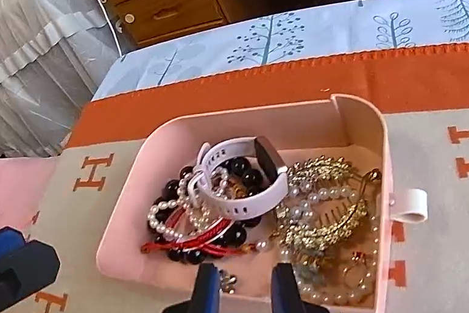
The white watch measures 5.6 cm across.
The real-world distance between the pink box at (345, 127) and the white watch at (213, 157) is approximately 9.2 cm.
